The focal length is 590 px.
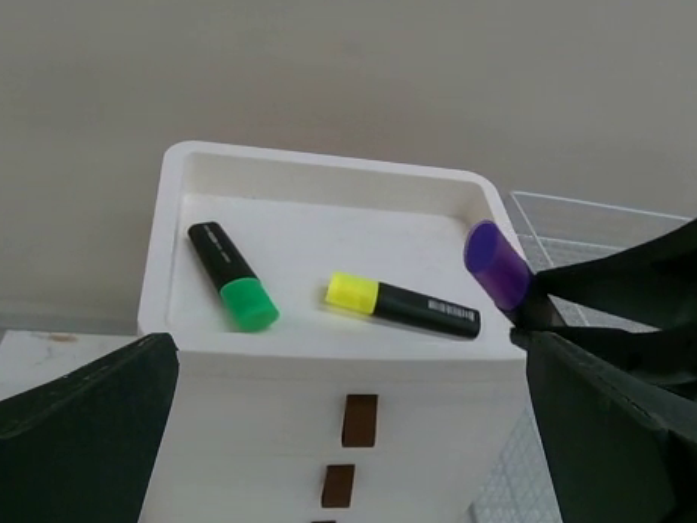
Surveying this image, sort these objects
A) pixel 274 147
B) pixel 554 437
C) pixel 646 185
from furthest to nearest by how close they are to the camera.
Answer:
pixel 646 185 > pixel 274 147 > pixel 554 437

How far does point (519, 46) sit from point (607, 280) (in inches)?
14.61

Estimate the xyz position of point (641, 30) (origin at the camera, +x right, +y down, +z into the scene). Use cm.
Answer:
(27.2, -21.3, 54.0)

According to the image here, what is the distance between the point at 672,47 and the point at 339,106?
32.1 cm

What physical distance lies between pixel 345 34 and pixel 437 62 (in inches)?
3.49

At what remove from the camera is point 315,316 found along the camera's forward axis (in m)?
0.383

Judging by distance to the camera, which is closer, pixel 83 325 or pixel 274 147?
pixel 274 147

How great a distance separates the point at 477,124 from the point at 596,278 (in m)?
0.374

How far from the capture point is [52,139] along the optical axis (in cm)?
55.8

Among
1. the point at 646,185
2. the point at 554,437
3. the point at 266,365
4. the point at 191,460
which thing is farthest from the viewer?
the point at 646,185

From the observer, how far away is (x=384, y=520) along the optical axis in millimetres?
469

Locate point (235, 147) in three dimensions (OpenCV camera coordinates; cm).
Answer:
(-8.8, -8.8, 46.6)

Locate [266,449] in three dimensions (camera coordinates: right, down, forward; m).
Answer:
(-0.054, 0.125, 0.390)

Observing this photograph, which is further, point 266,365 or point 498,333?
point 498,333

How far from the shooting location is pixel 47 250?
2.069 ft

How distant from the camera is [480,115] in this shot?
1.902 feet

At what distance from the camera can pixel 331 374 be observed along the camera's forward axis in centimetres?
35.3

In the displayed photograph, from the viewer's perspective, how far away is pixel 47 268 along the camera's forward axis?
646 mm

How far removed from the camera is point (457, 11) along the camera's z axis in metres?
0.517

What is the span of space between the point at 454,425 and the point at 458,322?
0.244ft

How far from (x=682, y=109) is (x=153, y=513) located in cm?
61.5

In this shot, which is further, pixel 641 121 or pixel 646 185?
pixel 646 185

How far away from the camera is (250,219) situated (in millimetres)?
456
